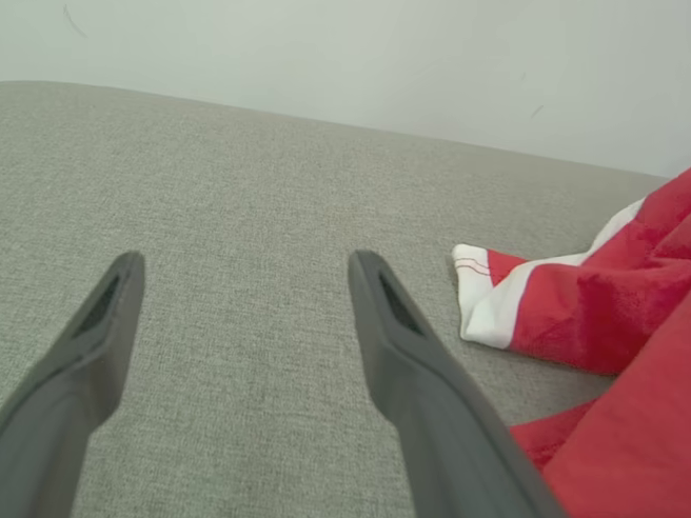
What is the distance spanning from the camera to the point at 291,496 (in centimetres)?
17.9

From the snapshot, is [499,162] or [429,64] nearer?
[499,162]

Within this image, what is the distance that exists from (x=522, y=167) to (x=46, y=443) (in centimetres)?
41.8

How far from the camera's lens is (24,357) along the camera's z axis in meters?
0.187

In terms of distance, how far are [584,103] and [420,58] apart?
0.633 ft

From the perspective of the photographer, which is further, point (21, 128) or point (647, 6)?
point (647, 6)

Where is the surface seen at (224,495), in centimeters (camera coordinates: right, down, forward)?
(-4.1, 7.9, 17.4)

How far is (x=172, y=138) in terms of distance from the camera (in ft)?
1.135

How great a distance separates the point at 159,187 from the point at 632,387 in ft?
0.779

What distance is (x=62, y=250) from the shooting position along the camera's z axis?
23.2 cm

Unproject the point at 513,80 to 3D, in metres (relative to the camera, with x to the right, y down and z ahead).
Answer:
(0.183, -0.199, 0.603)

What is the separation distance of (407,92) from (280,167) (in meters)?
0.314

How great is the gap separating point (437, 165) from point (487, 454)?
338 millimetres

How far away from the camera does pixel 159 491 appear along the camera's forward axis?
0.168 metres

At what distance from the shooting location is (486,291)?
26.4cm

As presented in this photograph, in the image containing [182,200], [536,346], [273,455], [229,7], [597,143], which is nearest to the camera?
[273,455]

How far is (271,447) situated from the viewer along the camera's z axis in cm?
18.8

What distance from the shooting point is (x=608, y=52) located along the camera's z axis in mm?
595

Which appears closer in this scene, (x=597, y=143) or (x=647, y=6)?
(x=647, y=6)

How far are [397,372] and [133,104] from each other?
383 millimetres

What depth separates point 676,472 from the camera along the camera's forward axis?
6.60 inches

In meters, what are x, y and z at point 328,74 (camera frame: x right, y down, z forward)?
(-0.020, -0.210, 0.578)

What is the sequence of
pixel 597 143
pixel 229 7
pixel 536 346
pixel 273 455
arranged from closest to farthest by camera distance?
1. pixel 273 455
2. pixel 536 346
3. pixel 229 7
4. pixel 597 143
